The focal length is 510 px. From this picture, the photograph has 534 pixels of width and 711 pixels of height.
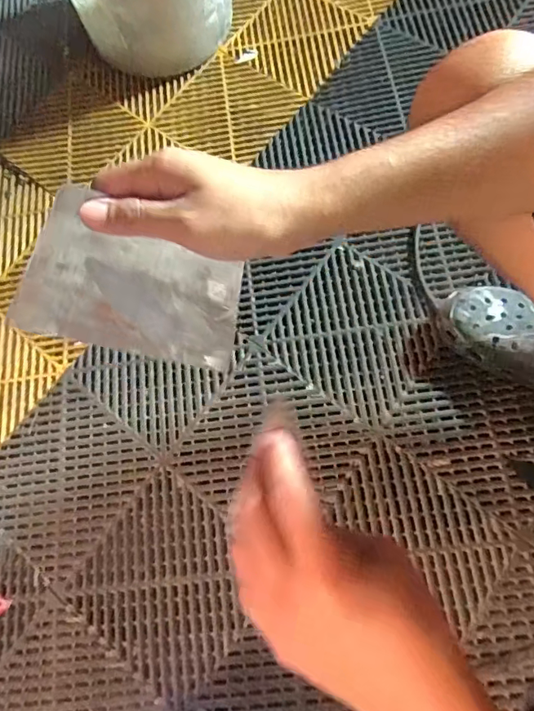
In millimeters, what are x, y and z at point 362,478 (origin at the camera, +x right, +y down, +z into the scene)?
(117, 149, 666)

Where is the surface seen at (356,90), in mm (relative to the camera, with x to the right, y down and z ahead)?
(145, -436, 801)

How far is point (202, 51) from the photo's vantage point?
80.1cm

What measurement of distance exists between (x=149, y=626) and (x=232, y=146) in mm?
679

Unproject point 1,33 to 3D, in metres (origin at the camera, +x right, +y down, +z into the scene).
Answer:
(-0.480, -0.581, 0.844)

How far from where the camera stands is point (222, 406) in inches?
27.40

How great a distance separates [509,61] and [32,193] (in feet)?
2.307

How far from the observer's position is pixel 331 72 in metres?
0.818

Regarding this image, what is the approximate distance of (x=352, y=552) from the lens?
0.276m

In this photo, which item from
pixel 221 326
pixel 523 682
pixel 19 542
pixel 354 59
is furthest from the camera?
pixel 354 59

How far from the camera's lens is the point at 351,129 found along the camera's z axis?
0.795 m

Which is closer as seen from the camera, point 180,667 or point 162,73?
point 180,667

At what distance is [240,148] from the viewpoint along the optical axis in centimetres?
79.4

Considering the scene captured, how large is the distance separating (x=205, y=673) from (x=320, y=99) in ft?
2.668

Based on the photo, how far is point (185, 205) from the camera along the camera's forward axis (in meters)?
0.263

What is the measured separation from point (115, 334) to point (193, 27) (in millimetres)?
657

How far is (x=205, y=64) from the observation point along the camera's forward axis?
821 mm

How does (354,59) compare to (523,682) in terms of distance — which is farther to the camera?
(354,59)

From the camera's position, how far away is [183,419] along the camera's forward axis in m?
0.691

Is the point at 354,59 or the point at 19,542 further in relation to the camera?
the point at 354,59

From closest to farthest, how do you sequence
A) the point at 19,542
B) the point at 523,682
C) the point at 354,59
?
1. the point at 523,682
2. the point at 19,542
3. the point at 354,59

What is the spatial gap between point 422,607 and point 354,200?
0.212m

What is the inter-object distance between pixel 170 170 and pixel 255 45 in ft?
2.348
